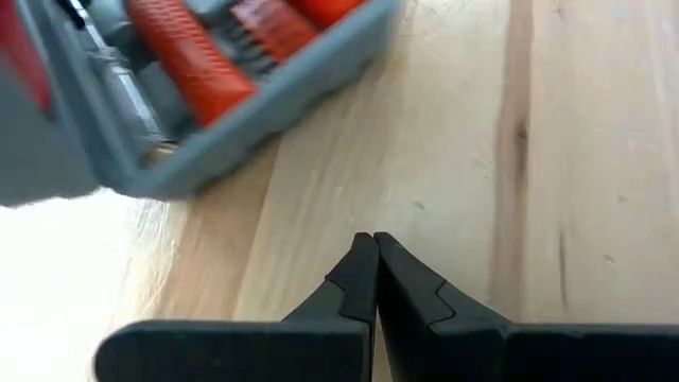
* **pixel (306, 312) depth estimate (metres):** 0.06
* **pixel (143, 314) depth estimate (metres):** 0.13
* **pixel (501, 52) depth estimate (metres):** 0.13
* **pixel (257, 107) depth estimate (metres):** 0.11
* **pixel (459, 142) depth estimate (metres):** 0.12
* **pixel (272, 268) depth estimate (metres):** 0.12
* **measured distance pixel (501, 52) to pixel (272, 268) (metres):** 0.12
* **pixel (609, 37) depth from viewpoint (metres):** 0.12
